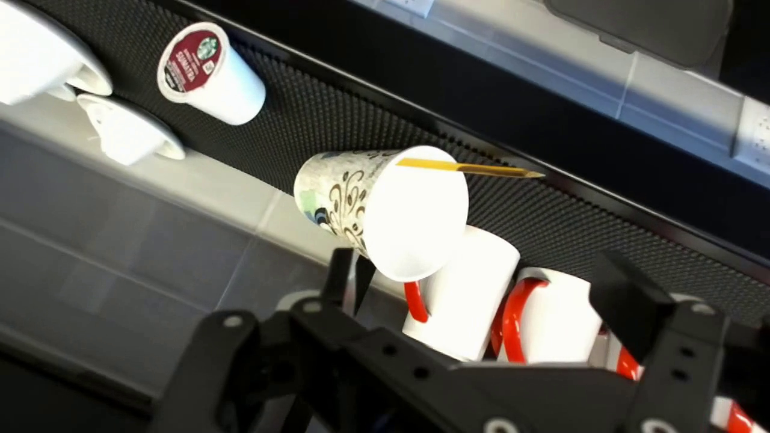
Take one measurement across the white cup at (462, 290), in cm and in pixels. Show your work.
Actual span ≈ 12.3 cm
Edge pixels: (438, 351), (487, 232)
Span in pixels = sqrt((487 - 438)^2 + (351 - 232)^2) = 129 px
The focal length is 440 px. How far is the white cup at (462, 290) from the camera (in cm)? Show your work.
Distance from the camera = focal length * actual span / span in pixels = 440 * 12.3 / 129 = 42.0 cm
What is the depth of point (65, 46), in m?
0.344
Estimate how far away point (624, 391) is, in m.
0.087
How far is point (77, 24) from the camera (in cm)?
33.3
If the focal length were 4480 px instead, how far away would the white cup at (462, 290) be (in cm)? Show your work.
Distance from the camera = focal length * actual span / span in pixels = 4480 * 12.3 / 129 = 427.2 cm
